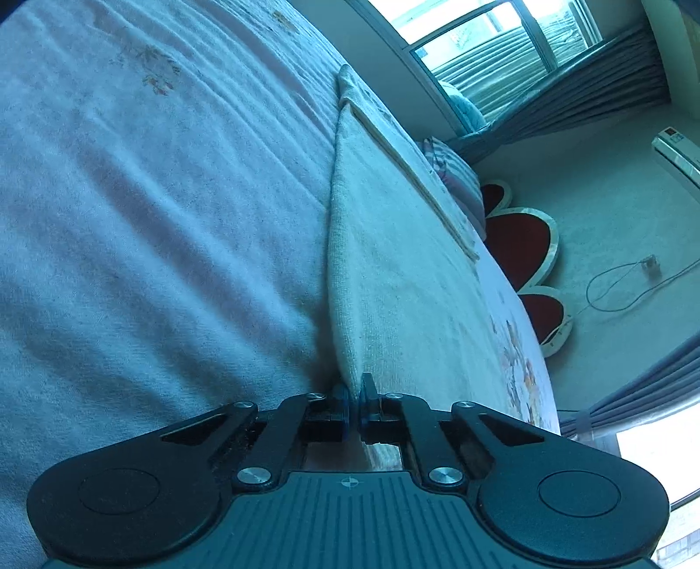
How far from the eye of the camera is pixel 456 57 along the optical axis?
102.24 inches

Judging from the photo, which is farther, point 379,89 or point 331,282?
point 379,89

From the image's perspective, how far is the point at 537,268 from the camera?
1643 millimetres

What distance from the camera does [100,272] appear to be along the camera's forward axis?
83 mm

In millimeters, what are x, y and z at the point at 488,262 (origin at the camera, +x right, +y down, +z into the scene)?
(333, -100, 740)

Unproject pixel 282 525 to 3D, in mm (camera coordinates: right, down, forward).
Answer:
(-12, 40, 49)

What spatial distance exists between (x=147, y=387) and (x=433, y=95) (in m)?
2.36

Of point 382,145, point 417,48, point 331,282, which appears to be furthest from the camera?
point 417,48

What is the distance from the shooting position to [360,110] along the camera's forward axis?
1.265ft

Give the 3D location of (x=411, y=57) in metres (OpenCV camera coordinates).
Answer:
(0.392, -1.587, 1.652)

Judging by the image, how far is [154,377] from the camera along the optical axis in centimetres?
9.4

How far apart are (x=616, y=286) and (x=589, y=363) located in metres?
0.46

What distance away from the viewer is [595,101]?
1553 mm

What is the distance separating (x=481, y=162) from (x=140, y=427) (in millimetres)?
2539

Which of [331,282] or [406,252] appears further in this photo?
[406,252]

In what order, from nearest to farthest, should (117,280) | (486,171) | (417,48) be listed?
(117,280) < (417,48) < (486,171)

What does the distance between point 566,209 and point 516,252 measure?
0.52m

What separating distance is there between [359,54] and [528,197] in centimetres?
151.2

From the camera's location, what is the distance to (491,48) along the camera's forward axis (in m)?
2.41

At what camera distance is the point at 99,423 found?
0.07 meters

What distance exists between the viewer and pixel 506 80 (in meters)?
2.63

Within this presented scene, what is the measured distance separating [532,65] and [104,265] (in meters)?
2.70
